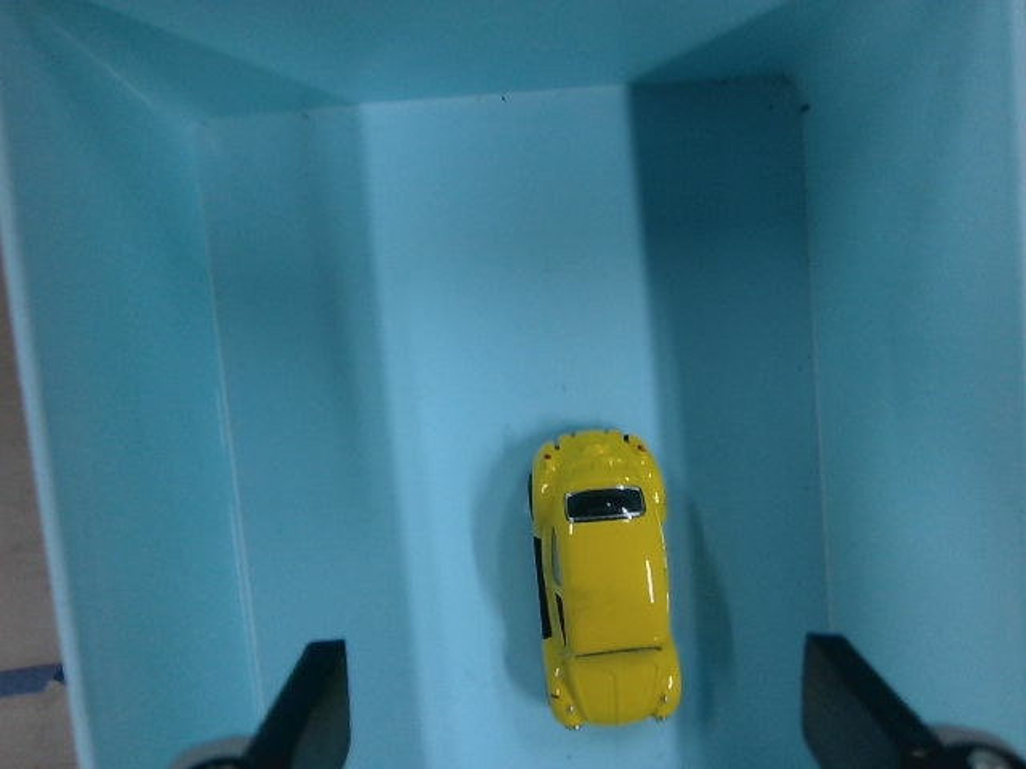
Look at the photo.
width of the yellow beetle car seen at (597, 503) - 4.5 centimetres
